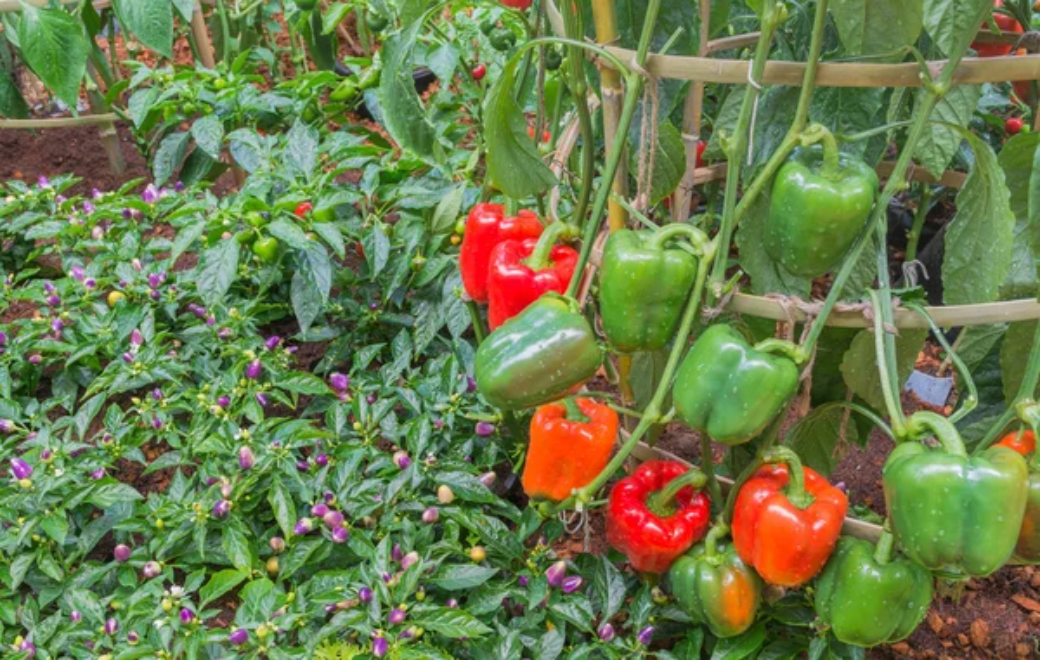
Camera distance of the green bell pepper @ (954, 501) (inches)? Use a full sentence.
In camera coordinates, the green bell pepper @ (954, 501) has a depth of 36.1 inches.
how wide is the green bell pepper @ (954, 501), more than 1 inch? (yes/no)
yes
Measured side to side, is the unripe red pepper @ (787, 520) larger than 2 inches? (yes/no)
yes
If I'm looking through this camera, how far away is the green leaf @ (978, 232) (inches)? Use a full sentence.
In this image, the depth of the green leaf @ (978, 232) is roughly 39.1 inches.
